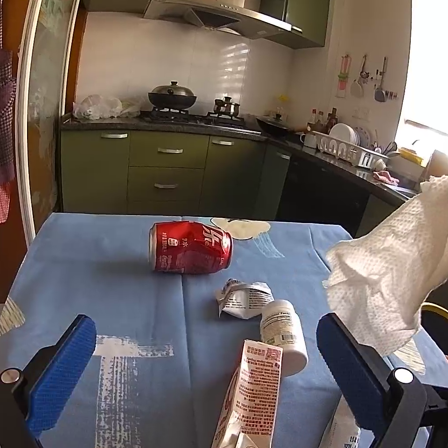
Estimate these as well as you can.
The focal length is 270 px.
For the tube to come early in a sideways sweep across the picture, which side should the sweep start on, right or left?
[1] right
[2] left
1
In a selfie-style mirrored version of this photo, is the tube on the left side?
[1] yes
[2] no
1
